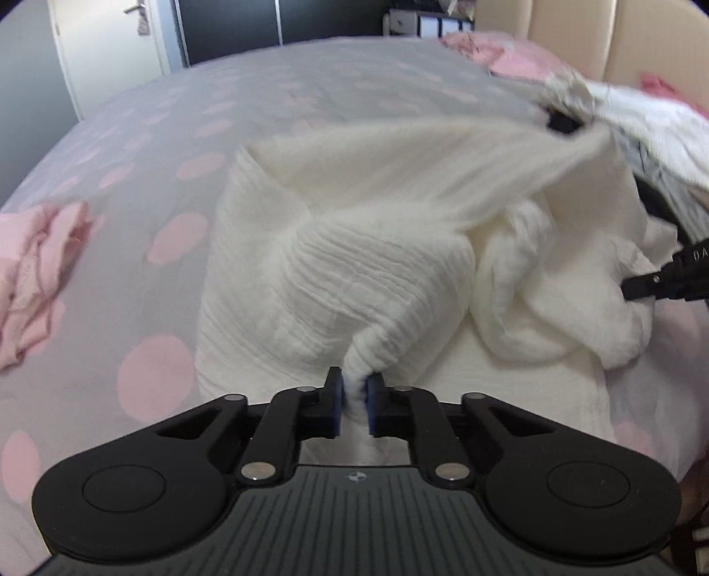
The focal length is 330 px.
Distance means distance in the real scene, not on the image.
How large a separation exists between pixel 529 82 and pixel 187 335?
107.6 cm

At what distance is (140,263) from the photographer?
0.897 feet

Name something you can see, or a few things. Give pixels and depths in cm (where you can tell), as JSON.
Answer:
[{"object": "white garment", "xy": [377, 265], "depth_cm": 14.7}, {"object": "bed", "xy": [309, 89], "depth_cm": 60.4}, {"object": "padded beige headboard", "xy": [621, 40]}]

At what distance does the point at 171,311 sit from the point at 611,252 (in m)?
0.369

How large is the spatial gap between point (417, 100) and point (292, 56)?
69.3 centimetres

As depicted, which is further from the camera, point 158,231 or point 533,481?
point 158,231

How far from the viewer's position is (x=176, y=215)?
1.040 feet

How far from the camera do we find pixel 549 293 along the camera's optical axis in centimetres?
19.5

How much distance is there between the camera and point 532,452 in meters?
0.061

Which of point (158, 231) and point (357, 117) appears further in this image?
point (357, 117)

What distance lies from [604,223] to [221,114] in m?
0.635

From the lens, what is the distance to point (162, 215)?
1.047 ft

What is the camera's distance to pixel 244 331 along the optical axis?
0.152 metres

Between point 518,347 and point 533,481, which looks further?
point 518,347

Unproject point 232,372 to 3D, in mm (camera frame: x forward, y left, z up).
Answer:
(149, 61, -37)

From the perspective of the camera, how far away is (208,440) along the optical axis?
68mm

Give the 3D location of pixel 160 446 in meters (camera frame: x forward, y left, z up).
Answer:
(0.061, 0.046, -0.035)

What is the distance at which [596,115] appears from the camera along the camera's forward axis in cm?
43.9
